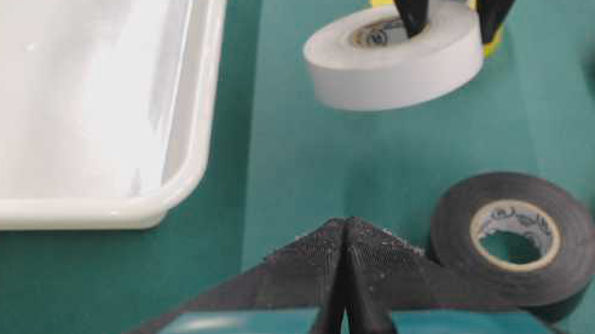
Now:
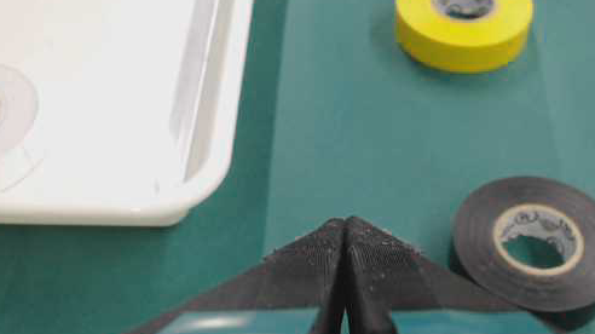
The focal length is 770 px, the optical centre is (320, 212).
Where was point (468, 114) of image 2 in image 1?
[444, 111]
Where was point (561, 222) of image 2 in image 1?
[538, 216]
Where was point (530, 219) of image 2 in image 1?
[506, 215]
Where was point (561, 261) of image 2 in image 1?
[538, 256]
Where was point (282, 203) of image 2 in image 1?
[260, 204]
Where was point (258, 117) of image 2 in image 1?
[234, 118]
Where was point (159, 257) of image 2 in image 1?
[137, 261]
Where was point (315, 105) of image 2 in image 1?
[291, 105]
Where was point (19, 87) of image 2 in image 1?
out of view
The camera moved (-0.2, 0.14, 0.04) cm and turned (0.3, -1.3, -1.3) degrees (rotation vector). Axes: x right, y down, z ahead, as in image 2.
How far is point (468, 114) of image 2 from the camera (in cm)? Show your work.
In image 1: (444, 111)
Lens distortion: small
With the camera's turn undone = (444, 111) rotated by (-0.3, 1.3, 1.3) degrees = (464, 118)
Shift in x = 464 - 468 = -4 px, too small to triangulate
Estimated depth ~ 38.9 cm
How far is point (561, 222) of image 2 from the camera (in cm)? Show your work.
In image 1: (538, 216)
Lens distortion: small
With the camera's turn undone = (538, 216) rotated by (-0.3, 1.3, 1.3) degrees = (557, 225)
Shift in x = 557 - 561 = -4 px, too small to triangulate
Estimated depth ~ 32.4 cm
